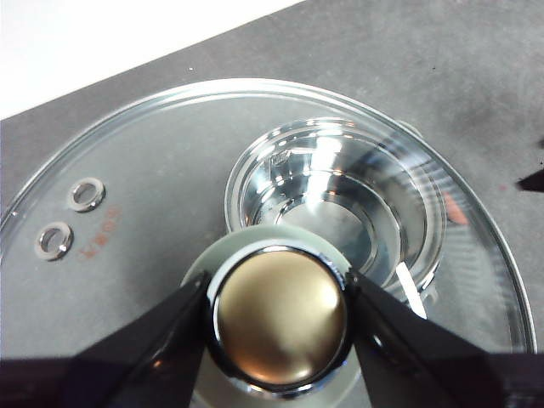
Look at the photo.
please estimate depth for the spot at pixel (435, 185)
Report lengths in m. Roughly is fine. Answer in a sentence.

Along the camera's viewing axis, the spot at pixel (435, 185) is 0.21 meters out.

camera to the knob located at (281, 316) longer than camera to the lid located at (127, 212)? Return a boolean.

false

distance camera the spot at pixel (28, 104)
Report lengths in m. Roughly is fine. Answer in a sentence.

Seen from the camera, the spot at pixel (28, 104) lies at a depth of 0.64 meters.

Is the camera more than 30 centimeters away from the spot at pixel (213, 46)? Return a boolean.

true

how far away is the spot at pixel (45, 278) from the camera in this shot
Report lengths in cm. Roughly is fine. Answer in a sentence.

Relative to the camera, the spot at pixel (45, 278) sits at a depth of 51 centimeters.

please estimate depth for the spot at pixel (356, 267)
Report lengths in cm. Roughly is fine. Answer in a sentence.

The distance from the camera to the spot at pixel (356, 267) is 49 centimeters.

